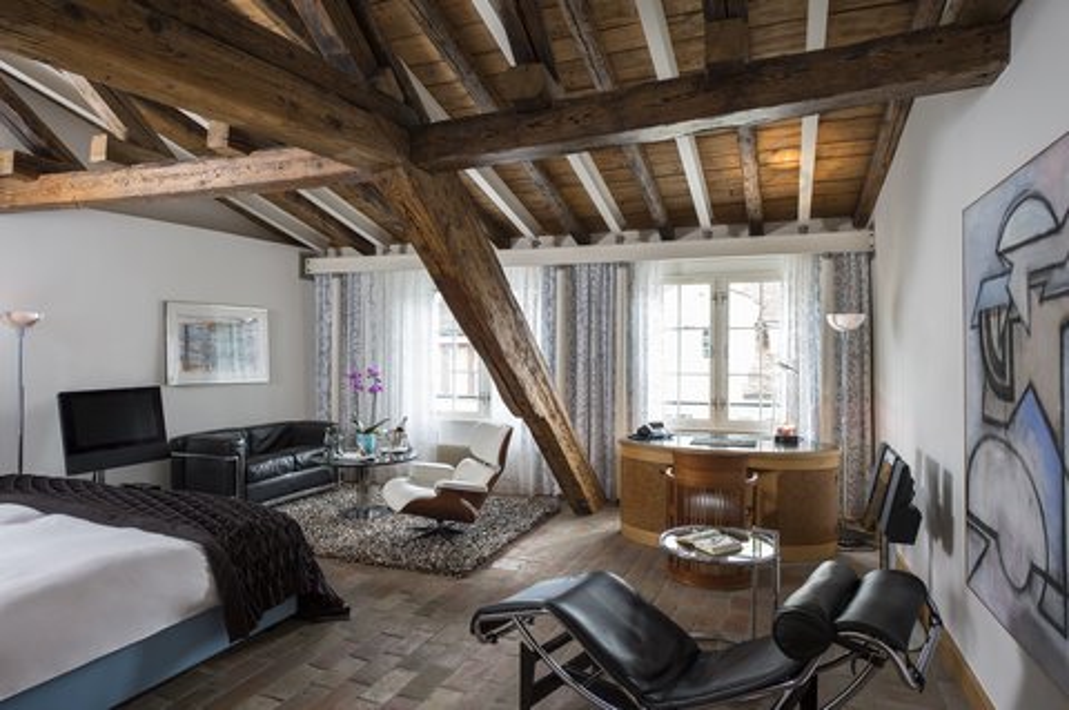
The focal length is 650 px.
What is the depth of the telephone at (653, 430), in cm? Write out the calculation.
Opposite edges: (632, 435), (671, 434)
Physical span parallel to the image plane: about 30.2 cm
Span in pixels = sqrt((671 - 632)^2 + (435 - 434)^2) = 39 px
Distance = focal length * physical span / span in pixels = 650 * 30.2 / 39 = 503.3 cm
